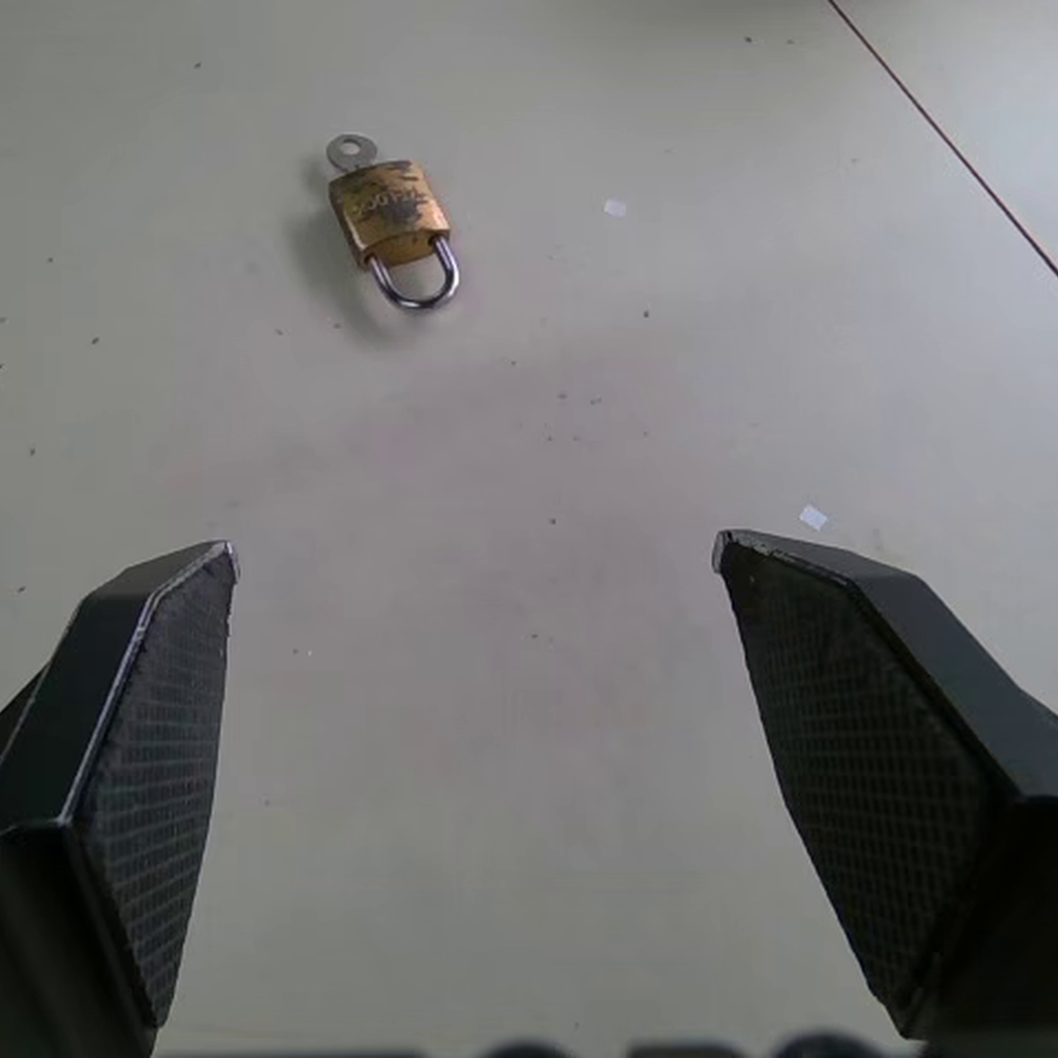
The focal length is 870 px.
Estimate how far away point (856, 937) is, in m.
0.07
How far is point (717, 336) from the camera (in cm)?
21.4
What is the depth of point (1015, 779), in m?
0.06
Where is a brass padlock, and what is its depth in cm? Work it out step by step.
Position in the image: (393, 219)
Opposite edges: (349, 240), (434, 198)
Size in pixels = √((434 − 349)² + (240 − 198)²) = 95 px
Actual size ≈ 2.4 cm
Depth = focal length × actual size ÷ size in pixels = 870 × 2.4 ÷ 95 = 22.0 cm
